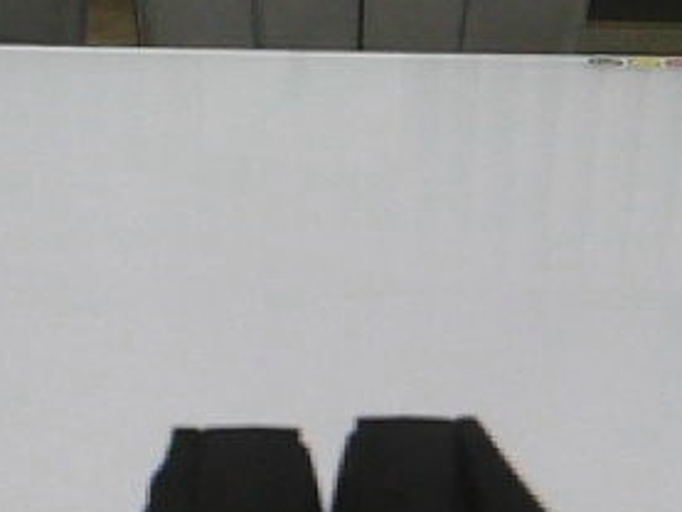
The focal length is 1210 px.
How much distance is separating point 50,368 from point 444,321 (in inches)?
6.81

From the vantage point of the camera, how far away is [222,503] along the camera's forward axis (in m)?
0.103

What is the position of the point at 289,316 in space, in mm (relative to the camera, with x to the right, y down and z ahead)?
(-23, 27, 546)

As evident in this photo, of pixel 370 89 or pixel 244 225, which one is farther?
pixel 370 89

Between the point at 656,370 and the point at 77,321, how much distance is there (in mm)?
249

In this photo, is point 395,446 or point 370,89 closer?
point 395,446

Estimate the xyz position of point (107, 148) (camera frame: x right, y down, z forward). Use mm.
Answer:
(-142, -65, 727)

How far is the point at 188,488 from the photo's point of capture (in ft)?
0.346

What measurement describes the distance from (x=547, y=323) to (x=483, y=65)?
38.4 cm

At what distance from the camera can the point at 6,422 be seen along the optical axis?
0.463 meters

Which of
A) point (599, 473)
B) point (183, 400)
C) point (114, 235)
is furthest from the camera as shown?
point (114, 235)

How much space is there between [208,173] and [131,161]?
0.160 feet

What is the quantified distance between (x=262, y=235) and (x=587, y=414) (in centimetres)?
20.8

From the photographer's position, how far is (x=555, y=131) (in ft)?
2.529

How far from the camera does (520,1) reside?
1.254m

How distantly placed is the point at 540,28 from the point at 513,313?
0.744 metres

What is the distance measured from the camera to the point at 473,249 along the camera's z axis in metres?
0.614

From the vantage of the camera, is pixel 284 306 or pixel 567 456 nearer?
pixel 567 456

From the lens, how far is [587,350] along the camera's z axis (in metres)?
0.528

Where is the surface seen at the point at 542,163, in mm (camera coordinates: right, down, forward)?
(119, -55, 719)

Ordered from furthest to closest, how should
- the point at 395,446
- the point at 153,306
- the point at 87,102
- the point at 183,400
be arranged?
the point at 87,102 > the point at 153,306 > the point at 183,400 > the point at 395,446

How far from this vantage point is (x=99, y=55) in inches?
35.36

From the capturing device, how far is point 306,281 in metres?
0.576
